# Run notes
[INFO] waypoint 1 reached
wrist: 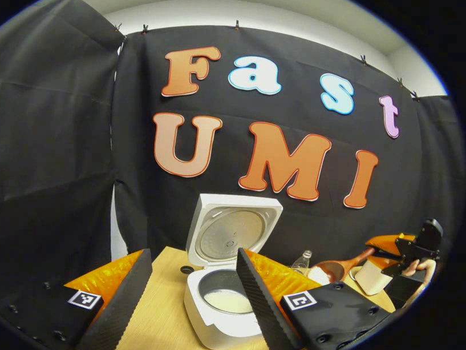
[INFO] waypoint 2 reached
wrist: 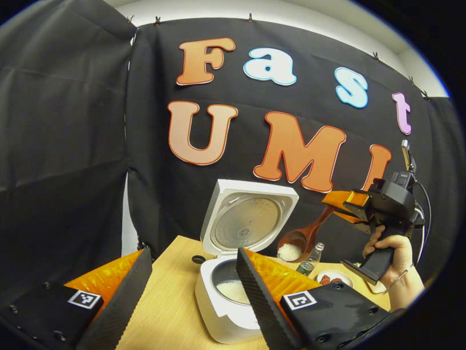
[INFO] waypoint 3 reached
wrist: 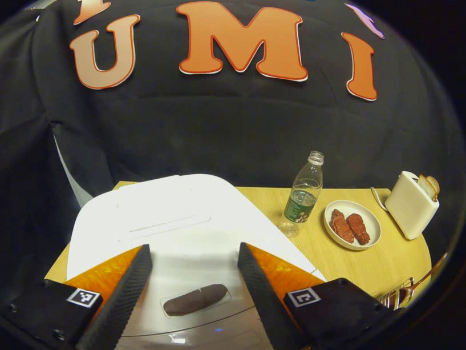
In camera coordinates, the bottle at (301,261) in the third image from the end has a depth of 54 cm.
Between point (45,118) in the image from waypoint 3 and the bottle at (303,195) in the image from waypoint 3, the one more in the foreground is the bottle at (303,195) in the image from waypoint 3.
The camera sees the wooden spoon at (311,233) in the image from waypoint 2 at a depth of 34 cm.
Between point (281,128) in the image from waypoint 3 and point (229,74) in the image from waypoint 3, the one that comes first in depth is point (229,74) in the image from waypoint 3.
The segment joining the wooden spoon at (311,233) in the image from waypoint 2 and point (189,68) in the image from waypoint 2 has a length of 88 cm.
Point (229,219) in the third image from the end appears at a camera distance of 41 cm.
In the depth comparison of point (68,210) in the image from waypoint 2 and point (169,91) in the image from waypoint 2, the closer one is point (68,210) in the image from waypoint 2.
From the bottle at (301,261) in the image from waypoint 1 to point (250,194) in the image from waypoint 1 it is 38 cm.
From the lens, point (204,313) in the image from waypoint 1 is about 29 cm away.
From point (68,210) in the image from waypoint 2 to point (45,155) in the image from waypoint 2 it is 25 cm.
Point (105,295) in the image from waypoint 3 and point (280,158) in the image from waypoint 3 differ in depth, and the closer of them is point (105,295) in the image from waypoint 3.
